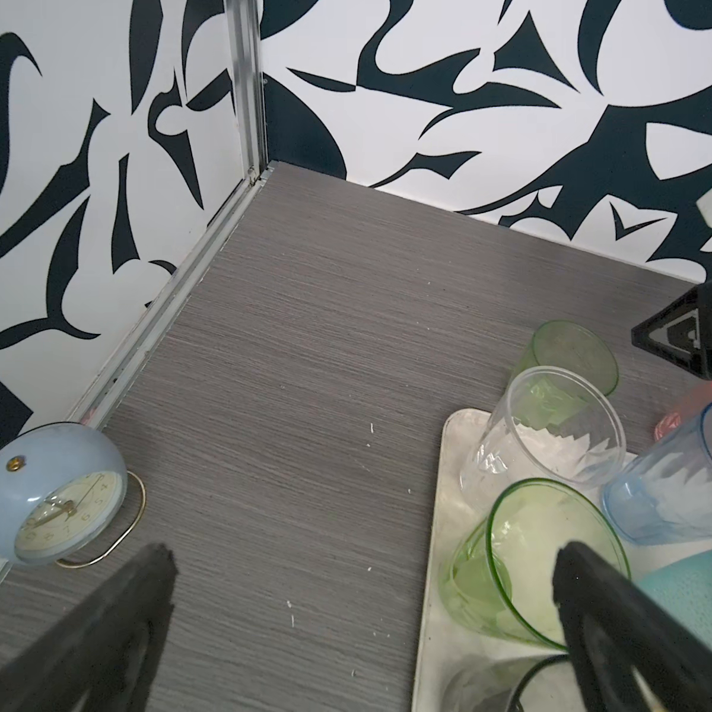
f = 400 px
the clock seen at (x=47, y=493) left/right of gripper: left
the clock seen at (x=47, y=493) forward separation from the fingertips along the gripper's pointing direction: 12.4 cm
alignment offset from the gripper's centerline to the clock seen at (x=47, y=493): left: 19.8 cm, then down: 10.7 cm
